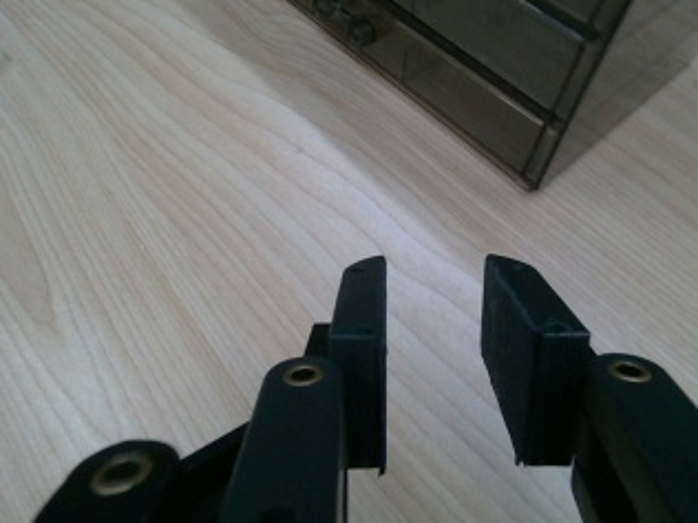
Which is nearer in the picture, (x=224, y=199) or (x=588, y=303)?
(x=588, y=303)

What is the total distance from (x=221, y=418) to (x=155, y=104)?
14.6 cm

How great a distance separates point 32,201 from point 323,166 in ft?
0.375

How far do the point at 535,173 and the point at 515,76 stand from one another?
3.9cm

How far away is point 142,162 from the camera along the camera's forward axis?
0.681ft

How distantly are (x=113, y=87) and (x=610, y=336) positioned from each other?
0.238 meters

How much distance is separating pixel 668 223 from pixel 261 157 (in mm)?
173

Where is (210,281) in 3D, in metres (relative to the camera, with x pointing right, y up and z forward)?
(-0.049, -0.007, 0.179)

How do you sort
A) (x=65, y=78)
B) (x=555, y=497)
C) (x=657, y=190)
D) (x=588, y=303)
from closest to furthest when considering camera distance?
1. (x=555, y=497)
2. (x=588, y=303)
3. (x=657, y=190)
4. (x=65, y=78)

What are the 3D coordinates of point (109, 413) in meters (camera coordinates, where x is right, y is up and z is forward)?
(-0.075, -0.048, 0.158)

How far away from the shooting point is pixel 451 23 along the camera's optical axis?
17.7 centimetres

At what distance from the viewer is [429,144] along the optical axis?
0.688 ft

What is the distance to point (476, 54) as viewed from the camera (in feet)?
0.576

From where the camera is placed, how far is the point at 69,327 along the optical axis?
6.80 inches

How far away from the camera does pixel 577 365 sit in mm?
71

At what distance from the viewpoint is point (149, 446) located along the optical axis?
6.4 cm

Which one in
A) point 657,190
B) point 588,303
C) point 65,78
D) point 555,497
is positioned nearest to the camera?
point 555,497

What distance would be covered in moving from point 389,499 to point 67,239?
150 millimetres

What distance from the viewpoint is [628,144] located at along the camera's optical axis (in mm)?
207

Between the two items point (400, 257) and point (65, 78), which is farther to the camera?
point (65, 78)

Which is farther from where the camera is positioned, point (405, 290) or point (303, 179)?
point (303, 179)

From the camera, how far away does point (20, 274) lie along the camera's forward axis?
18.4 centimetres

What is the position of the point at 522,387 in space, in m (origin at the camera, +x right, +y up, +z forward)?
(0.028, -0.021, 0.076)
